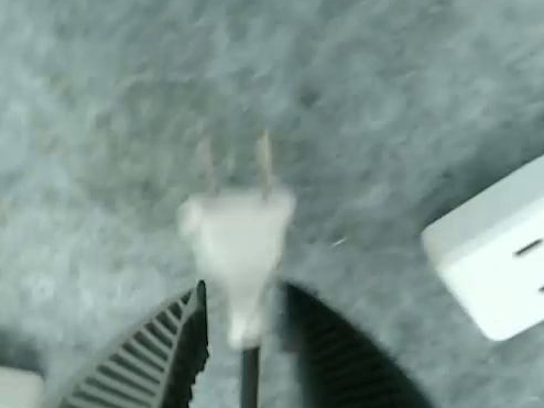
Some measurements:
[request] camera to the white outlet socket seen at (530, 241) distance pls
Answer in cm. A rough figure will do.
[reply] 11 cm
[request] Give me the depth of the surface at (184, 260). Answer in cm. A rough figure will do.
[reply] 14 cm
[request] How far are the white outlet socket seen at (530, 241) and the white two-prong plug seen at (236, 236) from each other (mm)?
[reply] 67 mm
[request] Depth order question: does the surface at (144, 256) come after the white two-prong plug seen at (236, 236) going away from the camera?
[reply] yes
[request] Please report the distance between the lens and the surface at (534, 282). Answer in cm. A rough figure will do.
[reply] 12 cm
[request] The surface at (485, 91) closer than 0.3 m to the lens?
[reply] yes
